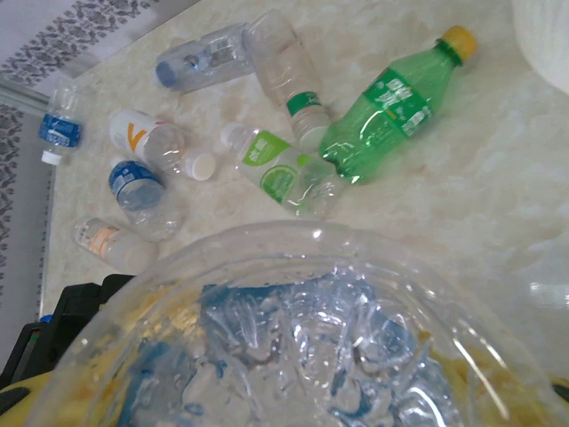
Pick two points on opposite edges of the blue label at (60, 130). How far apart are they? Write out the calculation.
Actual size ≈ 4.9 cm
Edges: (55, 144), (64, 120)
Apparent size = √((64 - 55)² + (144 - 120)²) = 26 px
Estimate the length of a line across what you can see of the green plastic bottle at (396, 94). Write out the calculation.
Actual size ≈ 5.6 cm
Edges: (378, 77), (424, 122)
Apparent size = √((424 - 378)² + (122 - 77)²) = 64 px
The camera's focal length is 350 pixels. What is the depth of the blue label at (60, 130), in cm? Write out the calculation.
Depth = focal length × actual size / apparent size = 350 × 4.9 / 26 = 66.0 cm
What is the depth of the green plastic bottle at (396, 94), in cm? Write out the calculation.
Depth = focal length × actual size / apparent size = 350 × 5.6 / 64 = 30.6 cm
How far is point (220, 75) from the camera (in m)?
0.482
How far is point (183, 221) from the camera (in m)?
0.501
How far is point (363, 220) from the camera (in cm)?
36.0
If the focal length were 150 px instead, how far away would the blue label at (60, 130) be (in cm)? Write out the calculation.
Depth = focal length × actual size / apparent size = 150 × 4.9 / 26 = 28.3 cm
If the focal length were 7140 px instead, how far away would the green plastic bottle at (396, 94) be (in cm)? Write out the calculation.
Depth = focal length × actual size / apparent size = 7140 × 5.6 / 64 = 624.8 cm
